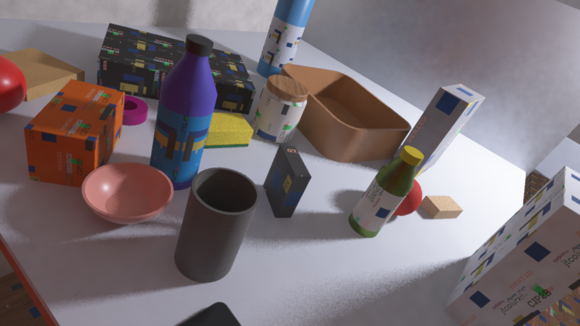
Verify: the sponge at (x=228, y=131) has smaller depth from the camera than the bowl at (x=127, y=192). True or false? false
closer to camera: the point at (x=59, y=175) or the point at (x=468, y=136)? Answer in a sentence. That's the point at (x=59, y=175).
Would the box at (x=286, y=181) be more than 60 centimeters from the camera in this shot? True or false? false
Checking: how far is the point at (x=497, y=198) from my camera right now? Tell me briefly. Depth: 81.0 centimeters.
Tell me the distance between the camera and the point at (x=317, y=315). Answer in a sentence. The depth is 37.5 centimeters.
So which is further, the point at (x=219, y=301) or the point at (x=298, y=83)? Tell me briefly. the point at (x=298, y=83)
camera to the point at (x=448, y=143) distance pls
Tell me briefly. 76.7 centimeters.
